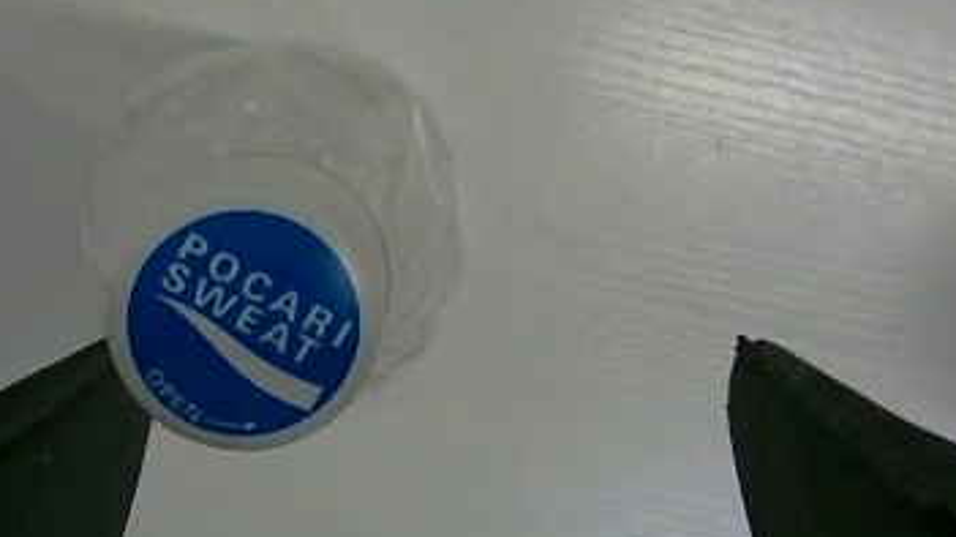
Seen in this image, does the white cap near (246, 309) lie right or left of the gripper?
Left

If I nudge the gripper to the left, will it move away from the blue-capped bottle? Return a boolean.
False

